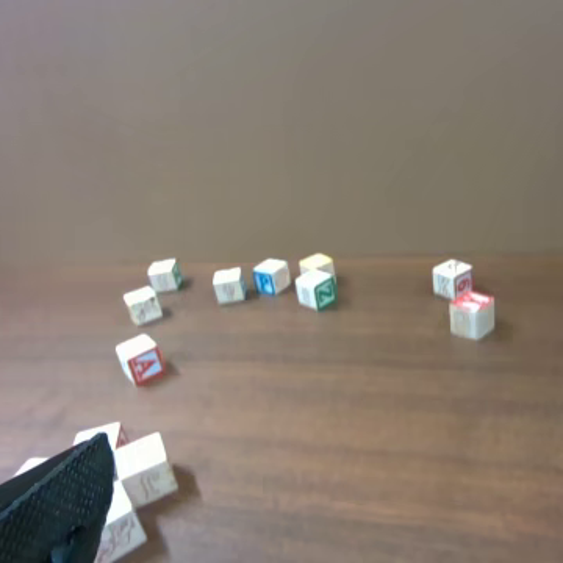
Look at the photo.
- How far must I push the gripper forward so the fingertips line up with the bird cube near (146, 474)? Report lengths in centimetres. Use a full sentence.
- The remaining forward travel before the fingers are even with the bird cube near (146, 474) is 16.8 cm.
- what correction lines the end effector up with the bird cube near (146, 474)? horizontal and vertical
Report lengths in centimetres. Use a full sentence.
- The in-plane displacement between the gripper axis and the bird cube near (146, 474) amounts to 13.6 cm to the left and 17.5 cm down.
